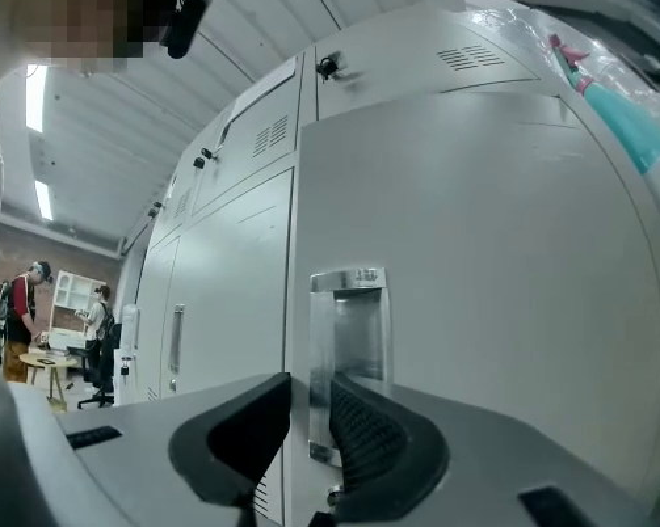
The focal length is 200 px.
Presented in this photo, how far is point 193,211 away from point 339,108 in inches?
12.43

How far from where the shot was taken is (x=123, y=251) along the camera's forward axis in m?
2.937

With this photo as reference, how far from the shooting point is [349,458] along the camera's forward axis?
2.65 inches

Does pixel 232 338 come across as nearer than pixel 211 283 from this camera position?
Yes

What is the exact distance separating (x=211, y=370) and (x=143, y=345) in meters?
0.328

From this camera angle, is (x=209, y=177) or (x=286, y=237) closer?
(x=286, y=237)

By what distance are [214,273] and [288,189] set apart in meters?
0.139

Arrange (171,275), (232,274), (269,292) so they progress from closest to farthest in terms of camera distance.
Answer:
(269,292) → (232,274) → (171,275)

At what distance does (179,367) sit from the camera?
217 millimetres

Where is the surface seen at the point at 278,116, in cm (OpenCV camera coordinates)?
(-7.8, -24.4, 27.9)

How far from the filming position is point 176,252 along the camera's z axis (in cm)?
32.1

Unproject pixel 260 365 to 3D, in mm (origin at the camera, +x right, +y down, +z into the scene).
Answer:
(-59, 88, 152)

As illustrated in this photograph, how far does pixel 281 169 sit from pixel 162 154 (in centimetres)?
242.1

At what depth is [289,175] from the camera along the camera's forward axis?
0.692 feet

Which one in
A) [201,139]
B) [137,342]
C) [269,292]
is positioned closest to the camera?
[269,292]

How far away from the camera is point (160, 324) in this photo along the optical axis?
0.283 m

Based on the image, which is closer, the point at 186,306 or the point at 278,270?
the point at 278,270

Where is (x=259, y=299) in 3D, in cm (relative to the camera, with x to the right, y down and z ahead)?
(-6.6, 3.4, 17.6)

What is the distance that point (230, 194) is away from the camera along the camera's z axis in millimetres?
268

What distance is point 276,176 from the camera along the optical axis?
223 mm

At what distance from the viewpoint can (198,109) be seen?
1.254 m

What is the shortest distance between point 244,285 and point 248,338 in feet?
0.182

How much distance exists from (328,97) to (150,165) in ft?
8.666
